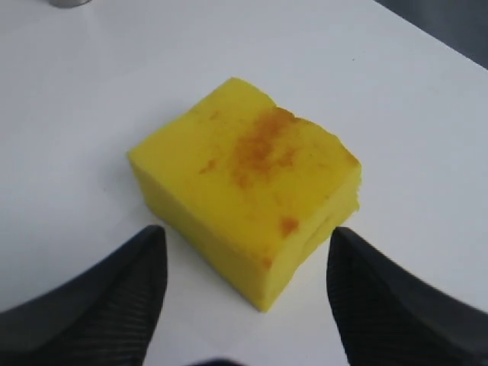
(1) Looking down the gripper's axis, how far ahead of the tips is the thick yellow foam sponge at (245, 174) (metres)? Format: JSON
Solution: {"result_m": 0.107}
